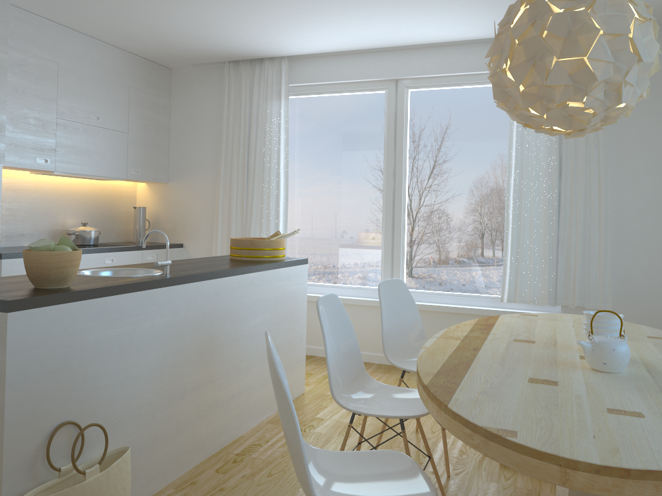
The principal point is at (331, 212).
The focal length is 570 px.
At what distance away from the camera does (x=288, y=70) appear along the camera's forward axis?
17.3 feet

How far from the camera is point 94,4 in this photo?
158 inches

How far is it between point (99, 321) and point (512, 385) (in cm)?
152

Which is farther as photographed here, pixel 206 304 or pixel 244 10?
pixel 244 10

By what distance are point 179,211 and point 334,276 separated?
1.73 meters

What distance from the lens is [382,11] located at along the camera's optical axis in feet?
13.2

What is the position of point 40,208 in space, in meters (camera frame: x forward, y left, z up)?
(4.80, 2.44, 0.03)

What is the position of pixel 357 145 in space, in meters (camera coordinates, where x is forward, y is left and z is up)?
(5.13, -0.23, 0.60)

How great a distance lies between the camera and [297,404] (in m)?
3.78

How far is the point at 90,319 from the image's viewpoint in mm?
2160

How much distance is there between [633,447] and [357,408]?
3.94ft

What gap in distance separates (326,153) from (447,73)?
4.17 ft

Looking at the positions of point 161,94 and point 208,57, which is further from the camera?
point 161,94

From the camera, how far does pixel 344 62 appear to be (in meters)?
5.09

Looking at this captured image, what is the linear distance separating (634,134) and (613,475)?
11.9ft

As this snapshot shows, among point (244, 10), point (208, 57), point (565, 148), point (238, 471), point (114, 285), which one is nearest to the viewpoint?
point (114, 285)

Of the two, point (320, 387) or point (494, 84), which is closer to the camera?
point (494, 84)

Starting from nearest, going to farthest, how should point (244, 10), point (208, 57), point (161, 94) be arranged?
point (244, 10)
point (208, 57)
point (161, 94)

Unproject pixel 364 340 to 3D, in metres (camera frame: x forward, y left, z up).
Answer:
(4.97, -0.29, -1.11)

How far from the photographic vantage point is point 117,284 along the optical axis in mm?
2311

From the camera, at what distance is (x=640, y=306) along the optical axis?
166 inches

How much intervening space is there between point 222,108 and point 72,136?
141 centimetres

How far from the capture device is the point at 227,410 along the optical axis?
3.09 meters
